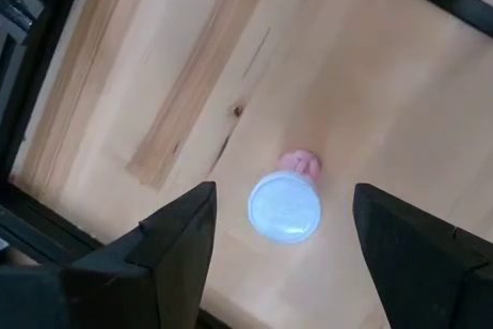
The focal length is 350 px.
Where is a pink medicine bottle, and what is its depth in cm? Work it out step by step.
Location: (284, 204)
Endpoints: (250, 196), (318, 196)
Apparent size = 318 − 250 = 68 px
True size ≈ 2.4 cm
Depth = focal length × true size ÷ apparent size = 350 × 2.4 ÷ 68 = 12.4 cm
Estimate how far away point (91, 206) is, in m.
0.212
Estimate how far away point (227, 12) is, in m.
0.175
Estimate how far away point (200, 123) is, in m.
0.189
